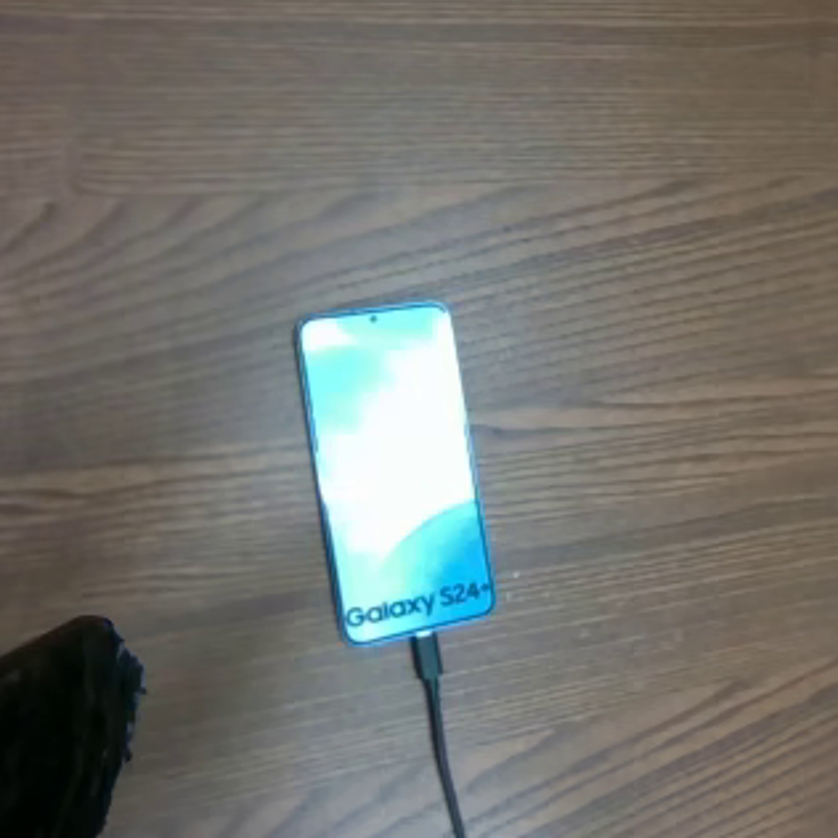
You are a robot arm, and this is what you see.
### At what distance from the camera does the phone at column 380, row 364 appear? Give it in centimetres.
Its depth is about 42.4 cm.

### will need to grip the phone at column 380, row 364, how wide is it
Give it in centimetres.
The phone at column 380, row 364: about 7.6 cm.

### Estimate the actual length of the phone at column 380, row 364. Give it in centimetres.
I'd say 15.6 cm.

